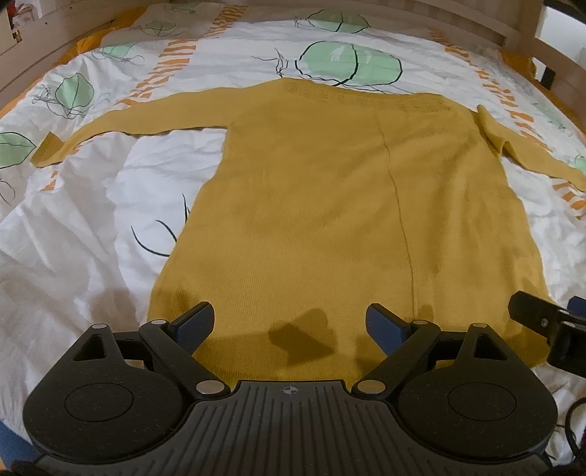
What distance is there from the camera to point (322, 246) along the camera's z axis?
217mm

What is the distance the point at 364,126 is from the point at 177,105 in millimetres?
288

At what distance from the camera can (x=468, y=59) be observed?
0.593m

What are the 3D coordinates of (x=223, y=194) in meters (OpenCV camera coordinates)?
(-0.061, -0.046, 0.247)

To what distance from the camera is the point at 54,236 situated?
168mm

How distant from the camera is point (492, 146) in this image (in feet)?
1.034

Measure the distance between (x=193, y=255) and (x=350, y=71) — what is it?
0.477 meters

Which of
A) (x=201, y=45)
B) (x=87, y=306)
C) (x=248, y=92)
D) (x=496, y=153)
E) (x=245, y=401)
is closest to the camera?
(x=245, y=401)

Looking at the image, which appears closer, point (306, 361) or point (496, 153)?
point (306, 361)

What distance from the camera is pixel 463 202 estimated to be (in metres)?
0.241

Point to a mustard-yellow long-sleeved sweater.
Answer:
(347, 204)

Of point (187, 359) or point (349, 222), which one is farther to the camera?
point (349, 222)

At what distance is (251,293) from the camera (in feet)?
0.637

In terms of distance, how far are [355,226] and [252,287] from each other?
10.2cm

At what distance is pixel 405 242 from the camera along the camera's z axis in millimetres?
218

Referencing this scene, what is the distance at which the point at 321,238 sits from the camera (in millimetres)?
221

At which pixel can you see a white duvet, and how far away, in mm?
(74, 234), 193 mm

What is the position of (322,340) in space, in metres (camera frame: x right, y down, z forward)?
(0.023, 0.065, 0.175)

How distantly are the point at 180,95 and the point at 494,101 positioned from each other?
0.657 meters
